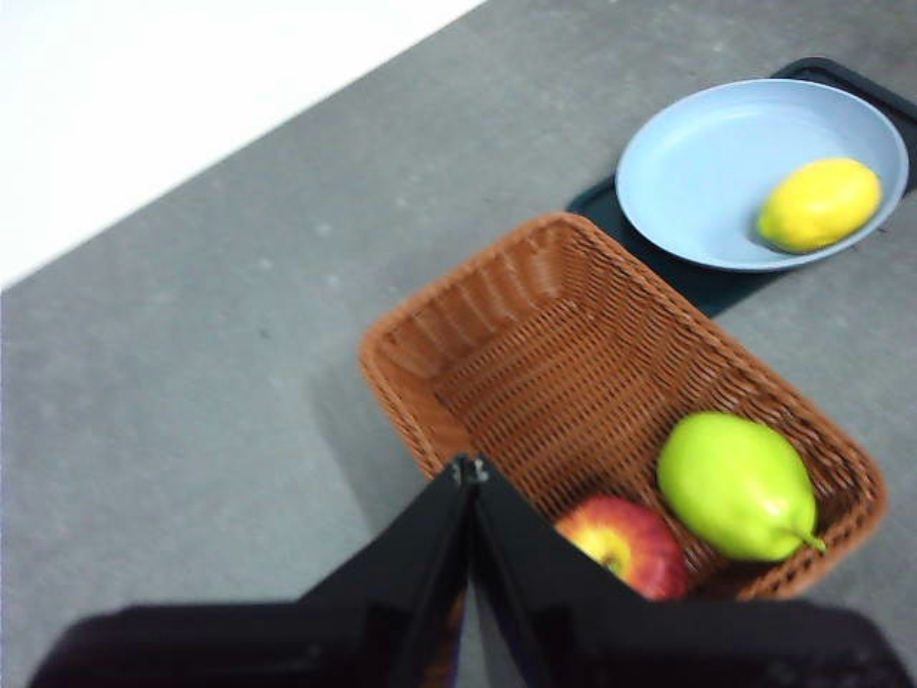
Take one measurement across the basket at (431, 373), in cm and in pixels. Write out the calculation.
Actual span ≈ 29.5 cm
Opposite edges: (431, 285), (804, 590)
Span in pixels = sqrt((804 - 431)^2 + (590 - 285)^2) = 482 px
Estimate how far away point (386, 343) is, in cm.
46.6
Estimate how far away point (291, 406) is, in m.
0.533
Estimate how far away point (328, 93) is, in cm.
76.6
